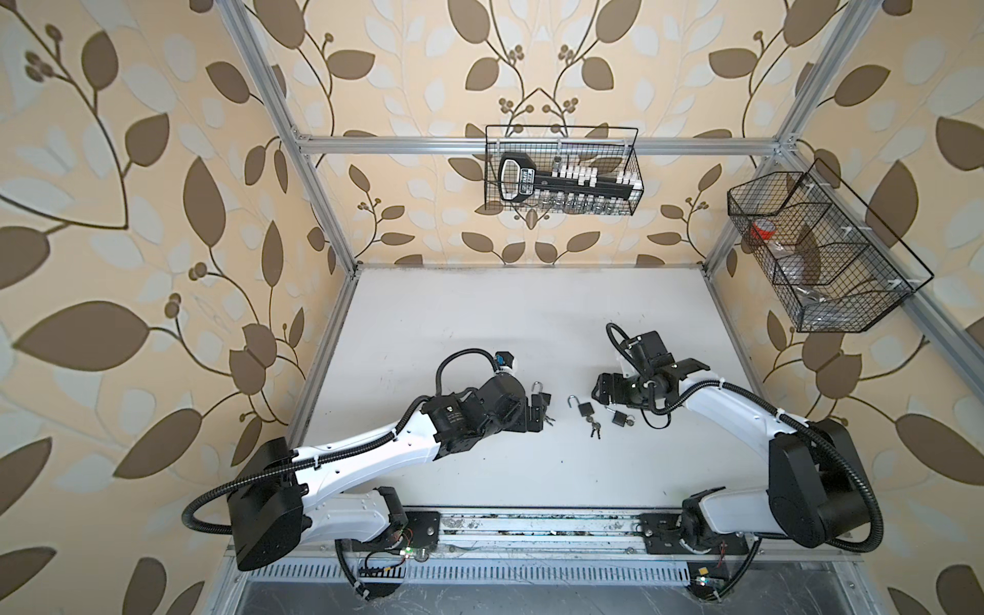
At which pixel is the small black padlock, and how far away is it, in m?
(586, 409), 0.916 m
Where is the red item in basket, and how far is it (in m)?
(762, 229), 0.896 m
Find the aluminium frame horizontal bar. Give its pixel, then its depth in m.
(307, 145), 0.929 m
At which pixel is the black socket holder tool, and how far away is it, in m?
(576, 188), 0.833 m
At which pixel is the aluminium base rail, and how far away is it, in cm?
(474, 548), 73.9 cm
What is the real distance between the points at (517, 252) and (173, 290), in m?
0.857
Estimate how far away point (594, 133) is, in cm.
92.4
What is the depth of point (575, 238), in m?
1.184
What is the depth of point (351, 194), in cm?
106.5
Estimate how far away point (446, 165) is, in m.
0.998
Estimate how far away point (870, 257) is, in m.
0.676
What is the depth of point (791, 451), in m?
0.432
